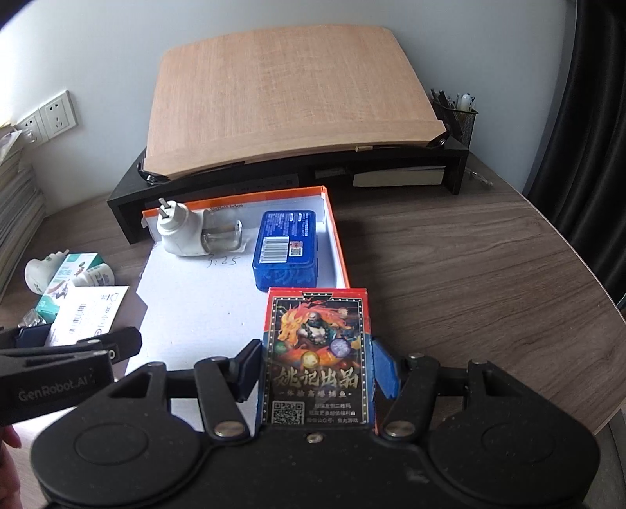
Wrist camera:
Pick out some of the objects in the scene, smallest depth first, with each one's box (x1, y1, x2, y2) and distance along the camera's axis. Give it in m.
blue plastic box: [252, 210, 318, 292], 0.263 m
white shallow cardboard box: [127, 186, 349, 430], 0.266 m
white plastic bottle: [70, 263, 115, 287], 0.267 m
white plug-in device: [157, 198, 207, 256], 0.274 m
white plastic bottle: [157, 200, 242, 256], 0.278 m
black monitor stand: [108, 137, 469, 244], 0.298 m
wooden reading board: [144, 25, 445, 179], 0.319 m
paper stack: [353, 166, 445, 187], 0.386 m
black mesh pen holder: [431, 101, 478, 148], 0.437 m

